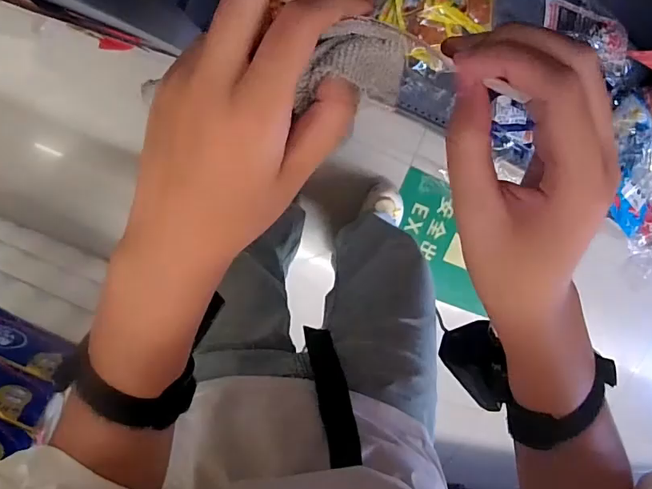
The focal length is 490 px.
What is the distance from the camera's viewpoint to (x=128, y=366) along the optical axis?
20.6 cm

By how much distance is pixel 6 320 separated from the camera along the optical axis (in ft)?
2.56

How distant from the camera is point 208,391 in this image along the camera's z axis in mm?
440

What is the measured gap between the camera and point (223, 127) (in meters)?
0.16

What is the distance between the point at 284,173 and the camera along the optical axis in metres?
0.18

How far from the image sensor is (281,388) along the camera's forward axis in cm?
44.6

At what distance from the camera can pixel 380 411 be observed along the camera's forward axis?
490 mm

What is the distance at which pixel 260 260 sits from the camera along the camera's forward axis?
83.8 cm

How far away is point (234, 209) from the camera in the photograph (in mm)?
180
